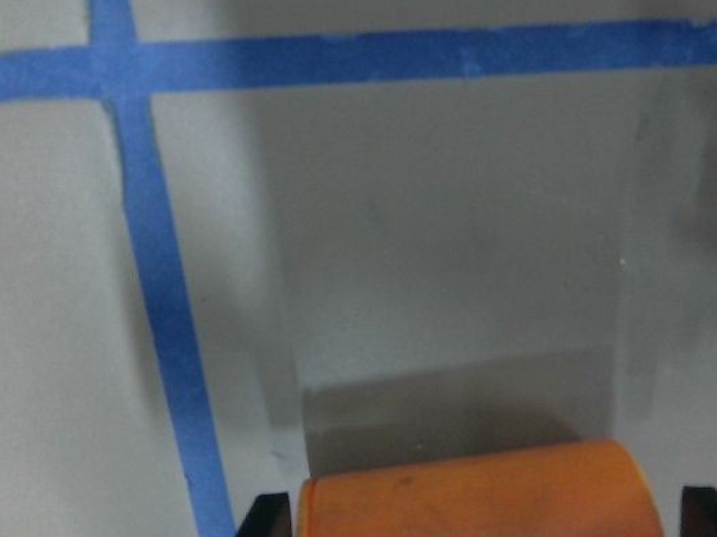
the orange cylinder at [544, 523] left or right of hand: Right
